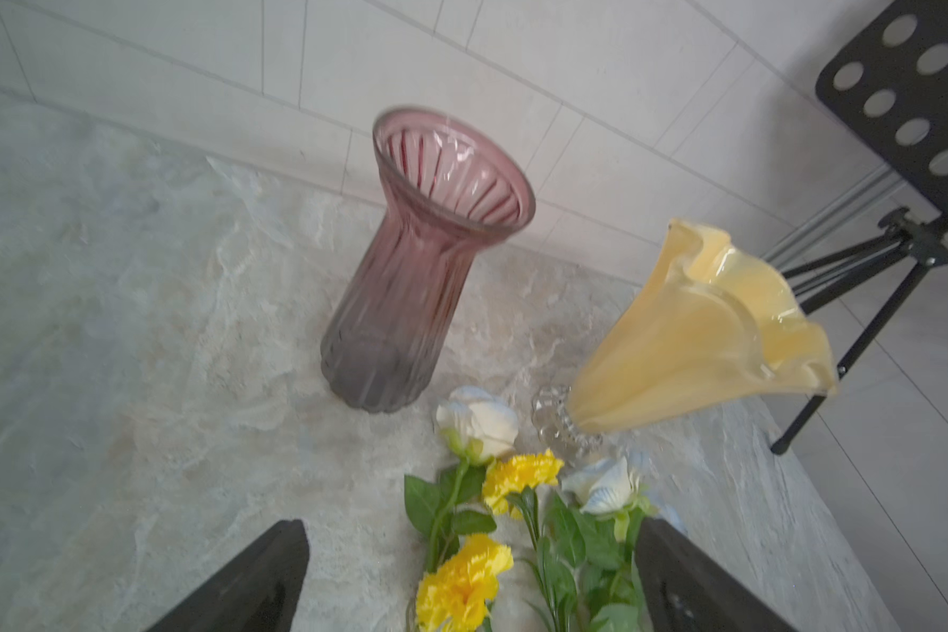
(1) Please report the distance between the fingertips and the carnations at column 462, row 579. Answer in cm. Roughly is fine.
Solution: 16cm.
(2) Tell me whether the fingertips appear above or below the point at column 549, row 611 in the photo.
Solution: Above.
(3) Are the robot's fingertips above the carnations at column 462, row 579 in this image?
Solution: Yes.
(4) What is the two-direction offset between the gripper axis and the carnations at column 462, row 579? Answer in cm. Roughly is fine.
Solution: 1cm to the left and 15cm down.
